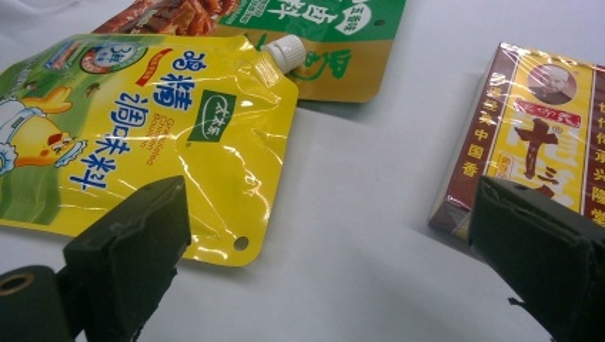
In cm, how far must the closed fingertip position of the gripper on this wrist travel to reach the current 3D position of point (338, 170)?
5.6

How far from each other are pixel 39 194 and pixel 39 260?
3.2 cm

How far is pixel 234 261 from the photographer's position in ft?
0.431

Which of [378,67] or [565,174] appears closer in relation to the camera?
[565,174]

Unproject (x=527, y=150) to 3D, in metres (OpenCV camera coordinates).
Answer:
(0.100, -0.009, 0.137)

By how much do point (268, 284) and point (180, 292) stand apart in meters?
0.039

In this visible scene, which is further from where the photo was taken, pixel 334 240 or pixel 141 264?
pixel 334 240

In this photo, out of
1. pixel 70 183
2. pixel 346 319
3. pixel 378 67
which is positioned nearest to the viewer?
pixel 346 319

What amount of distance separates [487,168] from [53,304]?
148mm

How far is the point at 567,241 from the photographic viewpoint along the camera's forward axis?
61mm

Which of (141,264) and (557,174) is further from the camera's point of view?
(557,174)

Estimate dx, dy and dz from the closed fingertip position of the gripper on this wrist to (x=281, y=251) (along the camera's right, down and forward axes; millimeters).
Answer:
(-18, 31, 32)

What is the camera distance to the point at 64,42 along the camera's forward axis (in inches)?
8.60

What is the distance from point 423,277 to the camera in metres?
0.134

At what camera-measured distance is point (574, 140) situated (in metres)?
0.139

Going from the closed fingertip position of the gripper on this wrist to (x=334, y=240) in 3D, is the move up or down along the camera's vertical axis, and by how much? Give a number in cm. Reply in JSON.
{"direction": "down", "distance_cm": 2.6}

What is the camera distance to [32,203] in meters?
0.152

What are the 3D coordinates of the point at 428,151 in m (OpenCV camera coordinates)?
(0.070, -0.010, 0.170)

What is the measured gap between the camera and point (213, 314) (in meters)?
0.131

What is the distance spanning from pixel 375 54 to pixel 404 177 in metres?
0.085

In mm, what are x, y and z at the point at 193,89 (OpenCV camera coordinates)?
(-62, -46, 176)

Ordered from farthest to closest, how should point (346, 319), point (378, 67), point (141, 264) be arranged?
1. point (378, 67)
2. point (346, 319)
3. point (141, 264)

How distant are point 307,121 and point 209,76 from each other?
63 mm

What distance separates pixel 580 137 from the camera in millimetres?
139

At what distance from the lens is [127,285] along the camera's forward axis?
6.2cm

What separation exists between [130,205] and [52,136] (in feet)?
0.431

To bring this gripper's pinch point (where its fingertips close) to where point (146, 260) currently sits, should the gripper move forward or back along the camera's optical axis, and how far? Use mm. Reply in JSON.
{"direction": "back", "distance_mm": 44}
